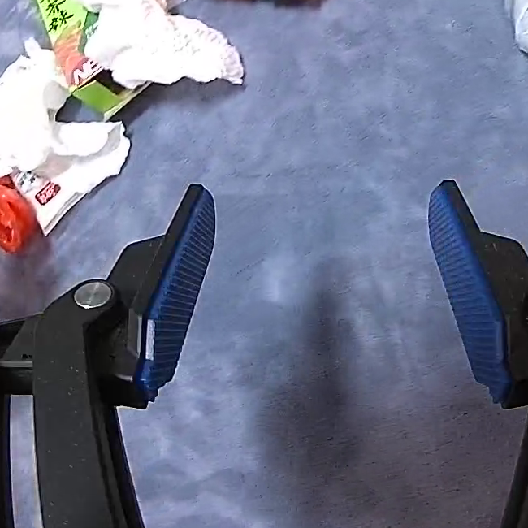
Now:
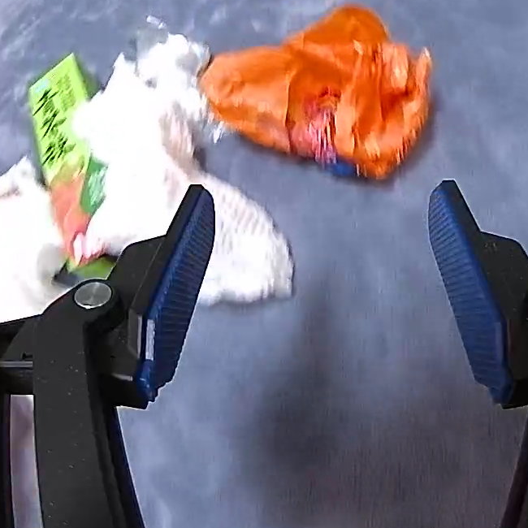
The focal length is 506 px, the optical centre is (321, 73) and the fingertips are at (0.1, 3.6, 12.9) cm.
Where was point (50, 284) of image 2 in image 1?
[54, 119]
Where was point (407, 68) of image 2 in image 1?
out of view
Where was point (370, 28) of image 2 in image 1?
out of view
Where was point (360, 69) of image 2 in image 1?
out of view
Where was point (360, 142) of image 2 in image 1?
out of view
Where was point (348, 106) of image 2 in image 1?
out of view
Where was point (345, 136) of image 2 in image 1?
out of view
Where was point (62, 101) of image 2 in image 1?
out of view
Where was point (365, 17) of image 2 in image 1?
out of view
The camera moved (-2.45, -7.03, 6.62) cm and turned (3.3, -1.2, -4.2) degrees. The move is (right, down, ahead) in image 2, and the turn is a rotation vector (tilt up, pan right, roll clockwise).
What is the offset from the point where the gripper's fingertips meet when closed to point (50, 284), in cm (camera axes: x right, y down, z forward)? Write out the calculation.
Same point in image 1: (54, 119)
Lens distortion: too large to triangulate
Depth ≈ 19.8 cm
Right of the camera ≈ -12.8 cm
Down from the camera ≈ 10.0 cm
Offset = (right, down, depth) − fingertips = (-12.8, 10.0, 19.8) − (0.1, 3.6, 12.9) = (-12.9, 6.4, 6.9) cm
If I closed now, would that point be between the fingertips? no
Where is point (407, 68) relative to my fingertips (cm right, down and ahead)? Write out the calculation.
Same point in image 1: out of view, so can't triangulate
Depth ≈ 21.3 cm
Right of the camera = (x − centre x) × depth ÷ focal length = (407 − 321) × 21.3 ÷ 506 = 3.6 cm
Down from the camera = (y − centre y) × depth ÷ focal length = (68 − 73) × 21.3 ÷ 506 = -0.2 cm
Offset = (right, down, depth) − fingertips = (3.6, -0.2, 21.3) − (0.1, 3.6, 12.9) = (3.5, -3.8, 8.4) cm
If I closed now, would that point be between the fingertips? no
